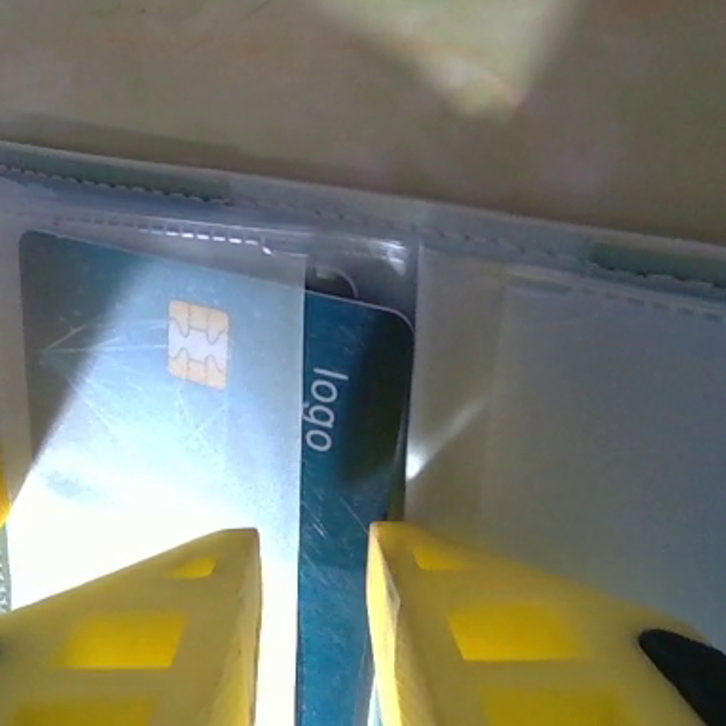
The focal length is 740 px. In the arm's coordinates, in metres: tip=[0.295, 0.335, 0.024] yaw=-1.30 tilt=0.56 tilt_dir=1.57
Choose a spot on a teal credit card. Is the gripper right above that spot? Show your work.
Teal credit card: pixel (355, 385)
Spot straight below the gripper: (333, 542)
Offset right in the image ≈ 0.003 m
Offset up in the image ≈ 0.023 m
Image right, in the arm's axes = (cos(yaw), sin(yaw)) = (cos(-1.30), sin(-1.30)) = (0.267, -0.964)
Image up, in the arm's axes = (-sin(yaw), cos(yaw)) = (0.964, 0.267)
Move = offset right * image right + offset up * image up = 0.003 * (0.267, -0.964) + 0.023 * (0.964, 0.267) = (0.023, 0.003) m
Target = tip + move = (0.295, 0.335) + (0.023, 0.003) = (0.318, 0.338) m
Distance to move = sqrt(0.023^2 + 0.003^2) = 0.023 m
Lined up (within 0.02 m)? 0.023 >= 0.02, so no
